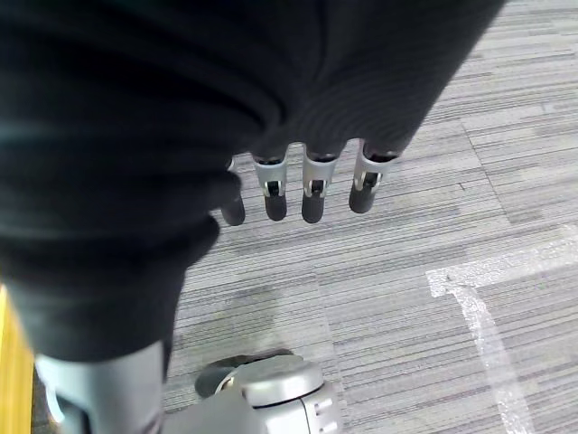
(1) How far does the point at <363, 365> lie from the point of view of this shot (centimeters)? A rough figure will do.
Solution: 56 cm or so.
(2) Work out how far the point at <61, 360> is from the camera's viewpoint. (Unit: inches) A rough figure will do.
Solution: 3 in from the camera.
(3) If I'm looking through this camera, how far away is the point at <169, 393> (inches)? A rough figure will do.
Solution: The camera is 21 in from the point at <169, 393>.
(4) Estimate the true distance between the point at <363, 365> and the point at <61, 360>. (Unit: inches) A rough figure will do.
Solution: It comes to 23 in.
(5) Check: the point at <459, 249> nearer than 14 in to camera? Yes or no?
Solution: No
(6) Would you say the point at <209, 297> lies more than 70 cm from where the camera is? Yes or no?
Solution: No
